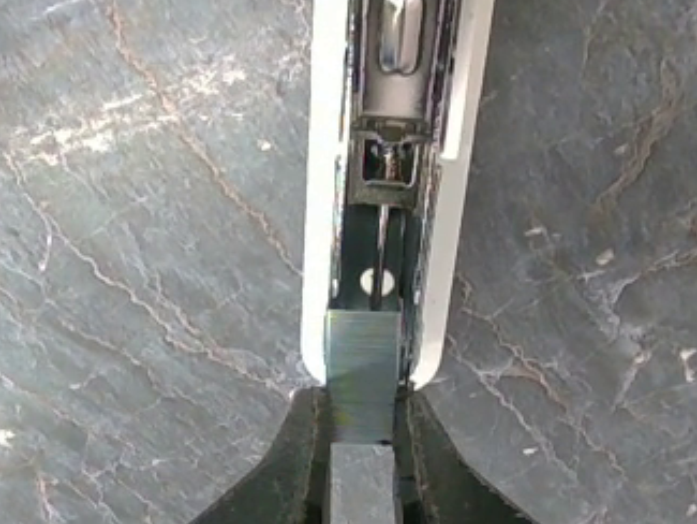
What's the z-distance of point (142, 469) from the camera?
209 millimeters.
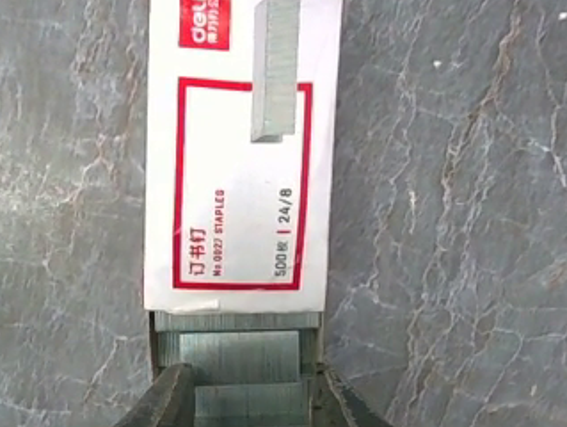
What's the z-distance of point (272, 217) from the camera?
140 millimeters.
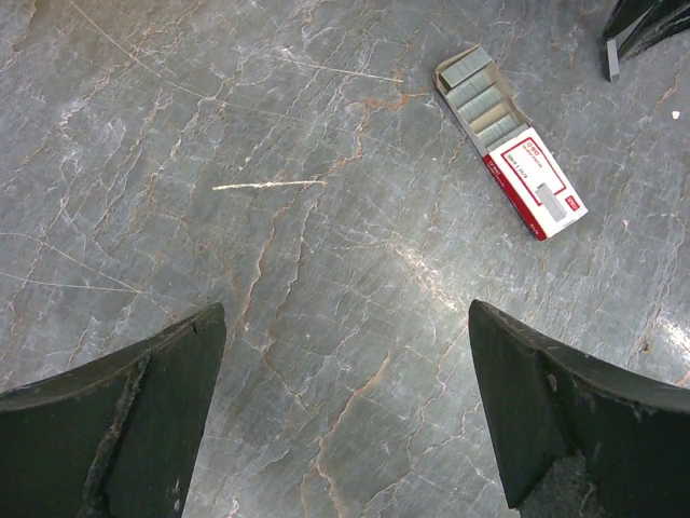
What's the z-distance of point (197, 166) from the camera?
259 millimeters.
